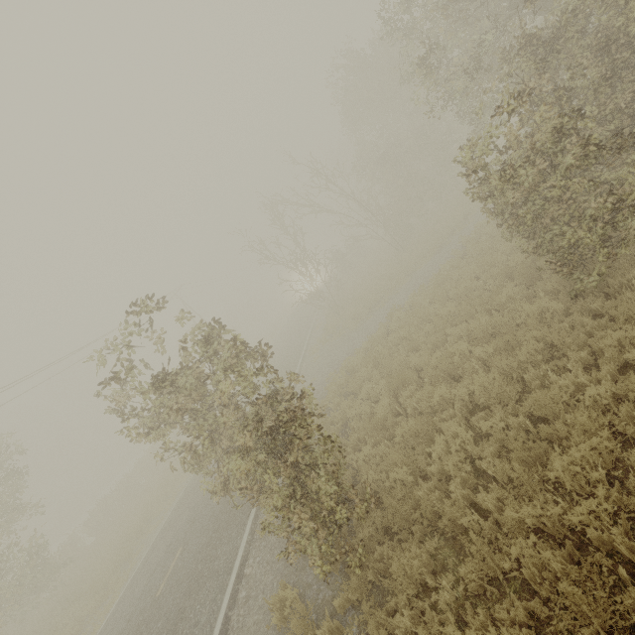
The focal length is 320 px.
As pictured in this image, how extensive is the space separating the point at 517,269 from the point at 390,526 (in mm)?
7905

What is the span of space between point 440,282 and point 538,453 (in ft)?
30.8

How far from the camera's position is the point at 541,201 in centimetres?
634

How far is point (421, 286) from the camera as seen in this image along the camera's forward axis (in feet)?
47.1

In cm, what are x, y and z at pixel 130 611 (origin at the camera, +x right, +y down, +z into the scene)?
(-592, 932, 1005)

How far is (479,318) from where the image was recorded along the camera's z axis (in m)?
8.62

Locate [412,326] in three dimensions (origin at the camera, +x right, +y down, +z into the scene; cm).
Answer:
(348, 35, 1167)

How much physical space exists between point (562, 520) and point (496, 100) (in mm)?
12822

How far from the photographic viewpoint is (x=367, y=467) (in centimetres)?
745

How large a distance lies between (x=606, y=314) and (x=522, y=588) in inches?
203

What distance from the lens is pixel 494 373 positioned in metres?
6.45

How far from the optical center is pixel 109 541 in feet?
61.6

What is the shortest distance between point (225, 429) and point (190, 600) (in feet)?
16.3

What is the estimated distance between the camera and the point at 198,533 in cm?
1091

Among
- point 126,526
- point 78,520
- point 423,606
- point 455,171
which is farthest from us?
point 78,520

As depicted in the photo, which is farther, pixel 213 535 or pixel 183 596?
pixel 213 535

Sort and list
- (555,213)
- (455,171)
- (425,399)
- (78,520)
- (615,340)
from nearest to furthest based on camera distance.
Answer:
(615,340) → (555,213) → (425,399) → (455,171) → (78,520)

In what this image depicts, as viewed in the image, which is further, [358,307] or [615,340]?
[358,307]

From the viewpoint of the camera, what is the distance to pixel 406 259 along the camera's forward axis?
70.7 feet

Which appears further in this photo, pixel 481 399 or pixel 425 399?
pixel 425 399

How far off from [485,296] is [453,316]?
1.69 m

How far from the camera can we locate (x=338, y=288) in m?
22.8

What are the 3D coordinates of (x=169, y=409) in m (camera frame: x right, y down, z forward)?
(-2.85, 1.76, 6.09)
